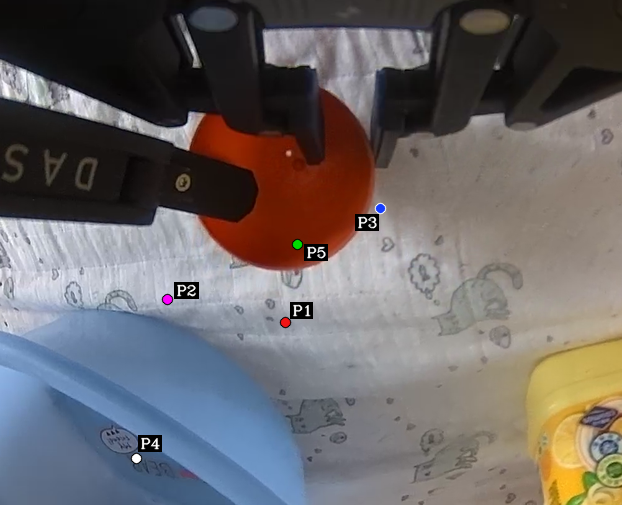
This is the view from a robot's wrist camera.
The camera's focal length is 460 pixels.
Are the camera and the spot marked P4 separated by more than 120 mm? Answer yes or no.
Yes.
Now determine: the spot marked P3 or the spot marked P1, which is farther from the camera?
The spot marked P1.
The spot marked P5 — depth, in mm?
147 mm.
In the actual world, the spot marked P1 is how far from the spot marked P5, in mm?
90 mm.
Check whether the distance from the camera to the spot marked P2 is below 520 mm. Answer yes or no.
Yes.
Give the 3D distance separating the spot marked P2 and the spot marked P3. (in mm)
120 mm.
